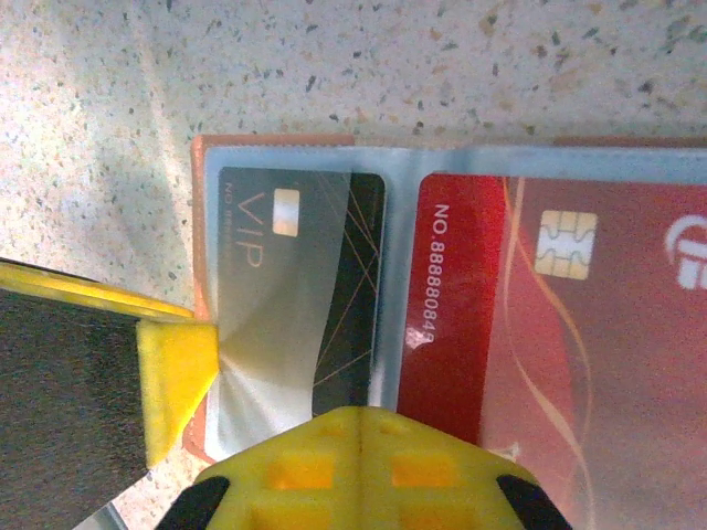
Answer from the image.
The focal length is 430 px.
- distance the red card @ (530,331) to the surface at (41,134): 9.2 in.
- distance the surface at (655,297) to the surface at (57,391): 4.3 in.
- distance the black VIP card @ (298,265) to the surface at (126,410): 1.9 in.
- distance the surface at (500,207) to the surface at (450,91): 1.2 in.
